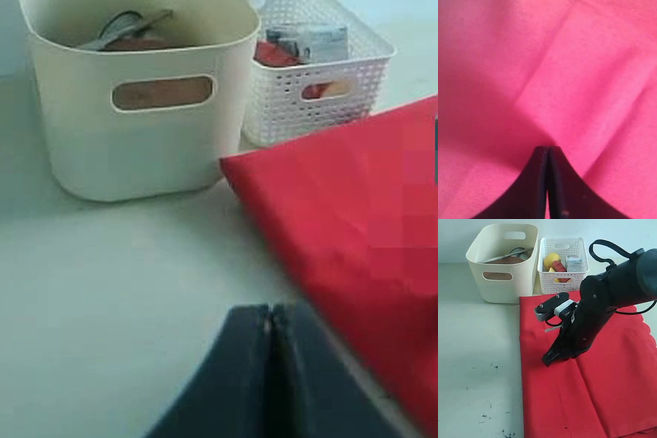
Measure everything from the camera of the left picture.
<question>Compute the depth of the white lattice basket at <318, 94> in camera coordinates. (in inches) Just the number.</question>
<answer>25.9</answer>
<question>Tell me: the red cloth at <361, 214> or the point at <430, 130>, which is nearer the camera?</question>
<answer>red cloth at <361, 214></answer>
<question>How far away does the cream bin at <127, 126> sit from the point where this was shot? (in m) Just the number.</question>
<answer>0.546</answer>
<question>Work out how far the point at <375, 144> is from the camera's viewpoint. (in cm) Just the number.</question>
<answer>66.7</answer>
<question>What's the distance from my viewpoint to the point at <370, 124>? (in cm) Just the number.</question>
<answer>68.9</answer>
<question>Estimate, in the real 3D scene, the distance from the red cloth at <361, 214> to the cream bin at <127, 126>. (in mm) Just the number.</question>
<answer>204</answer>
